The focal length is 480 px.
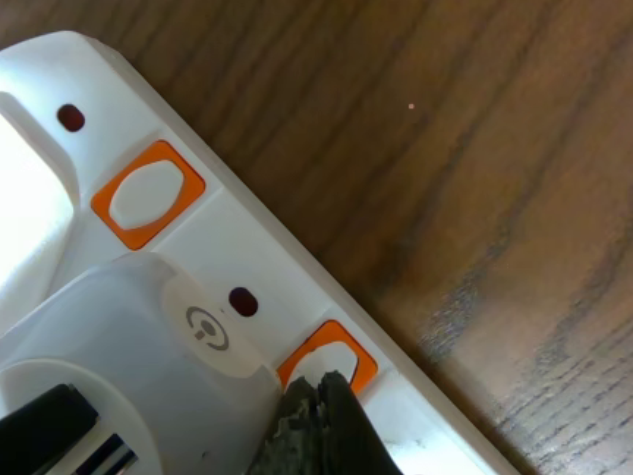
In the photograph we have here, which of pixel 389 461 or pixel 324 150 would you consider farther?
pixel 324 150

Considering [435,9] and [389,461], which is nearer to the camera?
[389,461]

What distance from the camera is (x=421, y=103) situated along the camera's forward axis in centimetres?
11.4

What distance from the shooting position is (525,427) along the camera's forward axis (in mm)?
120

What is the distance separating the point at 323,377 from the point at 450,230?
4.8 centimetres

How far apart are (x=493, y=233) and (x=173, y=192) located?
75 mm

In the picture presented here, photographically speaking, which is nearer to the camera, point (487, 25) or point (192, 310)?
point (192, 310)

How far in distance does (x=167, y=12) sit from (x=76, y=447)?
0.10 metres

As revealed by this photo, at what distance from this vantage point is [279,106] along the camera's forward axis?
118mm

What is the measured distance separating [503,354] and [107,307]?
92 millimetres

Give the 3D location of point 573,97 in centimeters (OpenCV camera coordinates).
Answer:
(5.8, -3.1, 10.9)

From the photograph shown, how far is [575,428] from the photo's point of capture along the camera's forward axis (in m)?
0.12

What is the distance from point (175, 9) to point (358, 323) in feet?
0.30

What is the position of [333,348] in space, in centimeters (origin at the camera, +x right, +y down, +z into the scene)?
(0.3, 2.4, 10.2)

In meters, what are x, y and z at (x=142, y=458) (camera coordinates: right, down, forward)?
(-0.026, 0.033, 0.070)

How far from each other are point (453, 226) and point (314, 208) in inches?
1.34

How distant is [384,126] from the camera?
11.6 cm

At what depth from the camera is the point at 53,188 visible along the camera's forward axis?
9.9 cm

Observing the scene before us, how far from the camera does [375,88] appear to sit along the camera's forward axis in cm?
11.5

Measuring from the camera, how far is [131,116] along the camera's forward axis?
10.4cm

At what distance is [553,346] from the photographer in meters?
0.12
